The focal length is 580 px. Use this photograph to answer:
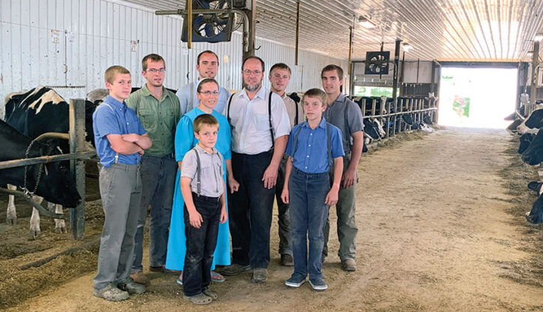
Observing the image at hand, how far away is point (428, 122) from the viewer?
102ft

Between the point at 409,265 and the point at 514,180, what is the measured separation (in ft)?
22.8

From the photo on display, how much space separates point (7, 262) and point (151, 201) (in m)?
1.51

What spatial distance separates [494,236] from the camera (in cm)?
706

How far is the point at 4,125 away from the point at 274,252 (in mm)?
3160

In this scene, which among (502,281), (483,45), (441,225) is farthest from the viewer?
(483,45)

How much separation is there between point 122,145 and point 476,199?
6.98 meters

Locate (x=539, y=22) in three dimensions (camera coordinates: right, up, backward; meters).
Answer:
(7.68, 3.81, -16.97)

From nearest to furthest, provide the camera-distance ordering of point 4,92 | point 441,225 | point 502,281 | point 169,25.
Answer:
1. point 502,281
2. point 441,225
3. point 4,92
4. point 169,25

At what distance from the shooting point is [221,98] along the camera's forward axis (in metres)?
5.02

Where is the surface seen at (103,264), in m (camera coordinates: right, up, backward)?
(-1.32, -0.85, -4.45)

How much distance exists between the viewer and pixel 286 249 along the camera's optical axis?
564 cm

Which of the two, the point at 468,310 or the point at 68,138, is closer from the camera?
the point at 468,310

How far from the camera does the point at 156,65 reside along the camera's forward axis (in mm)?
4629

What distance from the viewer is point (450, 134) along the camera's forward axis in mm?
25985

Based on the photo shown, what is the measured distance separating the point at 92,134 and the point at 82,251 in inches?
115

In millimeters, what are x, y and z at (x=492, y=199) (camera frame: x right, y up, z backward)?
(3620, -716, -9613)

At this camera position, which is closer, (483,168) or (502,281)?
(502,281)

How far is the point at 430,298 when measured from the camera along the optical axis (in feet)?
15.5

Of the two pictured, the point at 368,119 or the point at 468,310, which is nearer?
the point at 468,310

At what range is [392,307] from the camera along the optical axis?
4497 mm

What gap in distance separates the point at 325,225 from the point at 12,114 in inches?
209

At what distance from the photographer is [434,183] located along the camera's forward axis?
11187 mm
